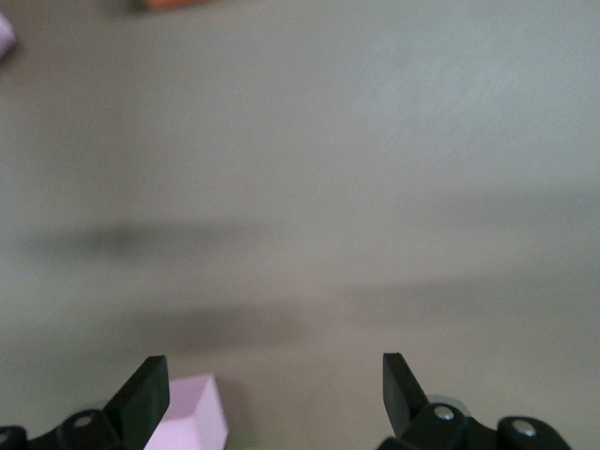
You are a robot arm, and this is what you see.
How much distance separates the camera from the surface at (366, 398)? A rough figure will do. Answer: 32 cm
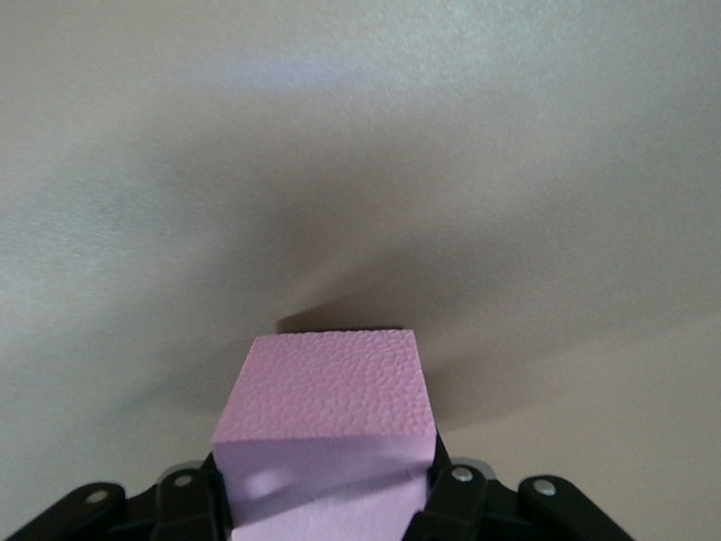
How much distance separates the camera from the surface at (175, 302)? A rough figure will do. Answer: 17 cm
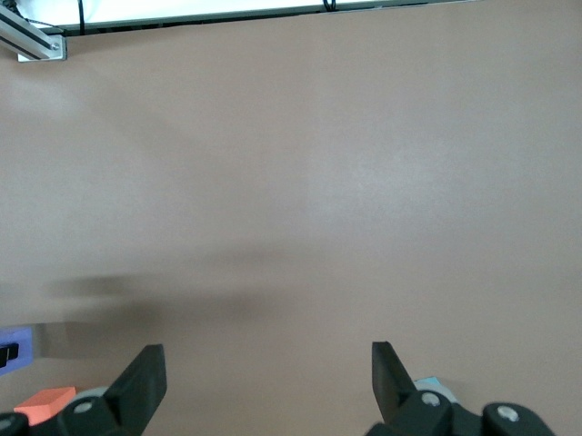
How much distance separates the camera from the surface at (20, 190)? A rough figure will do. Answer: 61 cm
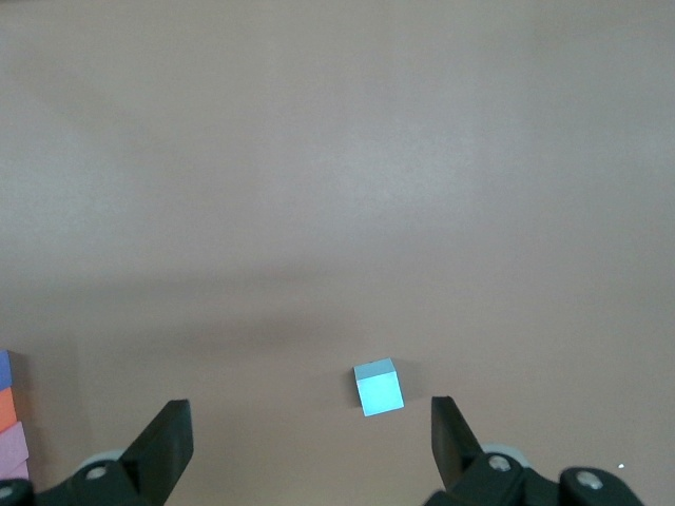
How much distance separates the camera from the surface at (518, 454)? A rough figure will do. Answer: 69 cm
